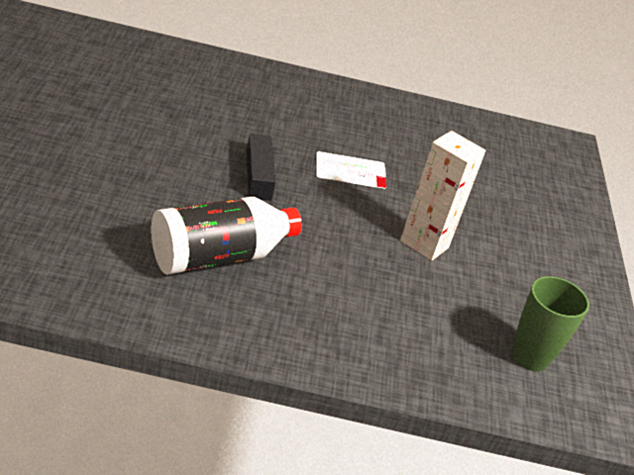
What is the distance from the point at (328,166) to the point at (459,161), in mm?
223
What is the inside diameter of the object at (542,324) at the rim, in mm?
53
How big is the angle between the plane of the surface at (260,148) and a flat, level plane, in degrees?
0
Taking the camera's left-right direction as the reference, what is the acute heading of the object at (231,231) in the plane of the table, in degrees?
27
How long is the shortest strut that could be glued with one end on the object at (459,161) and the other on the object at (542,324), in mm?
130
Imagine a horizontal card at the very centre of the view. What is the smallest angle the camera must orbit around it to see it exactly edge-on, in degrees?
38
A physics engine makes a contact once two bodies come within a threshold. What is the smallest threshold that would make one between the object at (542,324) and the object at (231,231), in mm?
242
